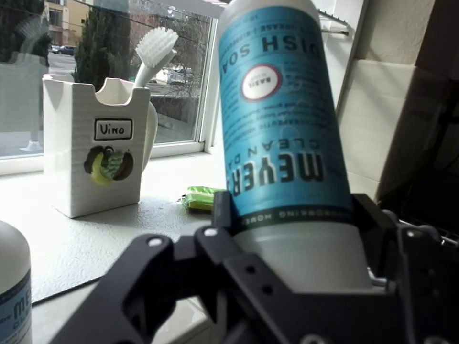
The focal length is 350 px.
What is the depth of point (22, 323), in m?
0.209
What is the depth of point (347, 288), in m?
0.119
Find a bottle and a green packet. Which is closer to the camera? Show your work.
Bottle: pixel (286, 173), depth ≈ 13.9 cm
Green packet: pixel (196, 199), depth ≈ 53.9 cm
Depths: 13.9 < 53.9
Closer to the camera: bottle
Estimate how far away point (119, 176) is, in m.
0.497
